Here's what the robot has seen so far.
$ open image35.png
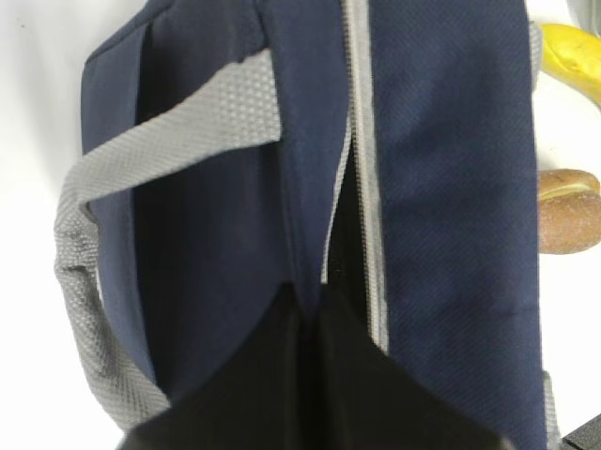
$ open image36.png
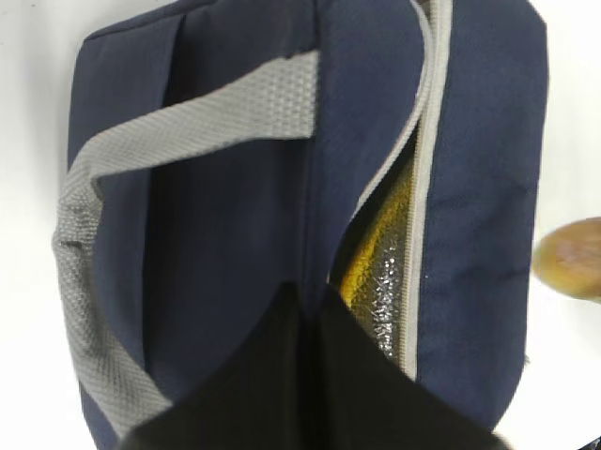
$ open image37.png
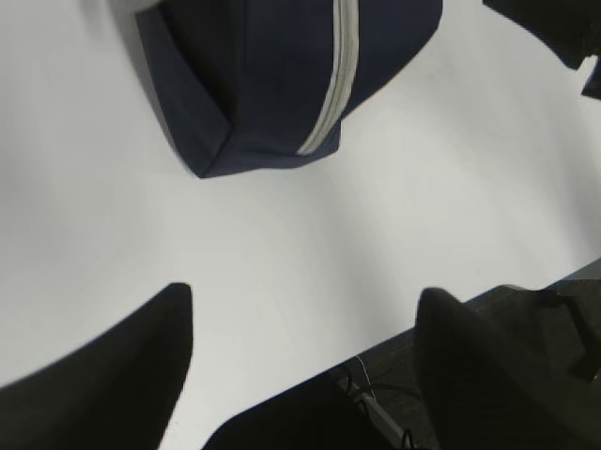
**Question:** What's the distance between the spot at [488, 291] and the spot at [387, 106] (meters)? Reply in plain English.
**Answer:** It's about 0.209 meters.

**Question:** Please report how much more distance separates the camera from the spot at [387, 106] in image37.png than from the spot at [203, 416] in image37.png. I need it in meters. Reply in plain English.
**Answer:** The spot at [387, 106] in image37.png is 0.085 meters farther back.

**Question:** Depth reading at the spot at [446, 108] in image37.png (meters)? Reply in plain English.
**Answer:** I'd estimate 0.472 meters.

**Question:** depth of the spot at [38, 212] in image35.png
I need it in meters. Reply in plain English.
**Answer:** I'd say 0.298 meters.

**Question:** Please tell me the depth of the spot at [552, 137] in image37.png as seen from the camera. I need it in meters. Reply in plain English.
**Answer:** Around 0.508 meters.

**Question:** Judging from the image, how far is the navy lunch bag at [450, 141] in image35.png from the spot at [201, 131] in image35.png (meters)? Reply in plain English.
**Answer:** I'd say 0.062 meters.

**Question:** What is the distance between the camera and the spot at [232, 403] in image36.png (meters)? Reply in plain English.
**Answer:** Around 0.067 meters.

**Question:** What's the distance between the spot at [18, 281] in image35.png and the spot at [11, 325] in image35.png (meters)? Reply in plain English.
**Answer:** Somewhere around 0.029 meters.

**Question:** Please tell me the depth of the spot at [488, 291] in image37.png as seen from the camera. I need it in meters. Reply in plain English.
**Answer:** That's 0.462 meters.

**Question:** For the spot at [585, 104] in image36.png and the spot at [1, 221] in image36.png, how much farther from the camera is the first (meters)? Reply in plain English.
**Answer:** I'd say 0.153 meters.

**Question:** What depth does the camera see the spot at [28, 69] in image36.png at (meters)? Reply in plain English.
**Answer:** It's 0.261 meters away.

